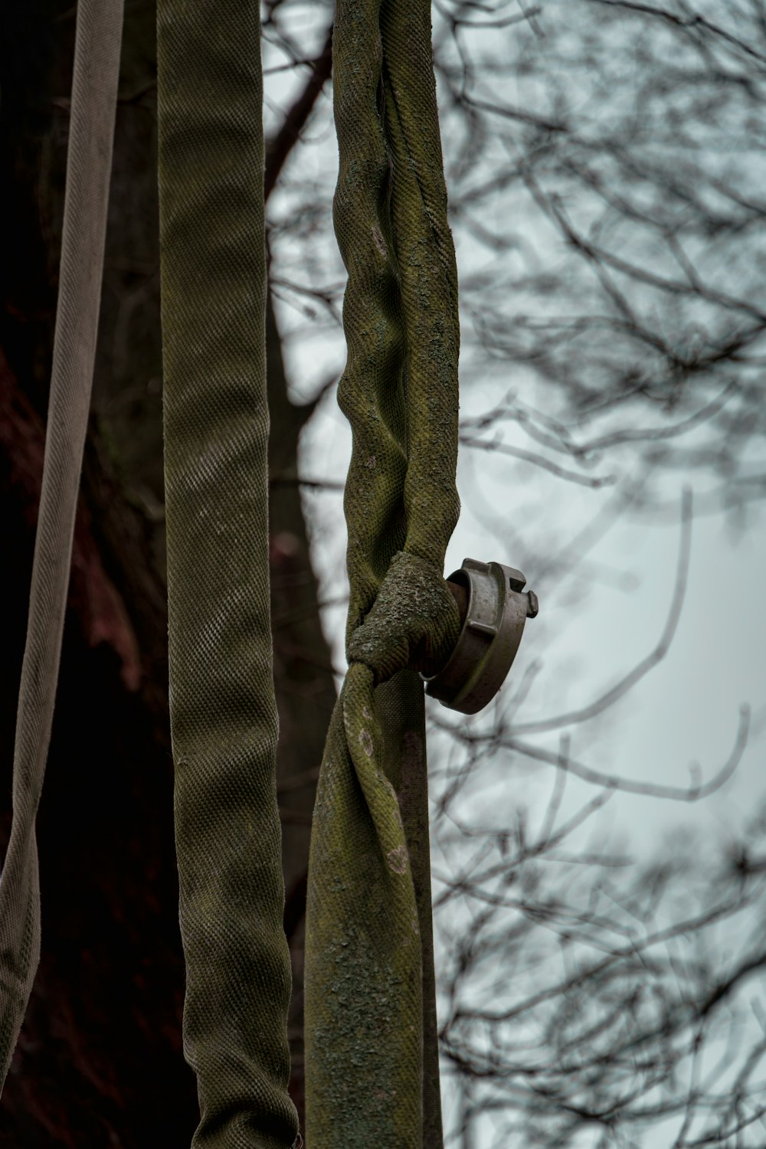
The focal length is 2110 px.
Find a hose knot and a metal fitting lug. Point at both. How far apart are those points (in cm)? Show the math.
Hose knot: pixel (407, 622), depth ≈ 127.1 cm
Metal fitting lug: pixel (482, 634), depth ≈ 132.3 cm
Offset in the image plane ≈ 4.8 cm
Depth offset = 132.3 − 127.1 = 5.2 cm
Total distance = √(offset in the image plane² + depth offset²) = √(4.8² + 5.2²) = 7.1 cm
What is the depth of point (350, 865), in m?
1.20
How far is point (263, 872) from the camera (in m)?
1.40
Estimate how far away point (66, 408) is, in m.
1.64
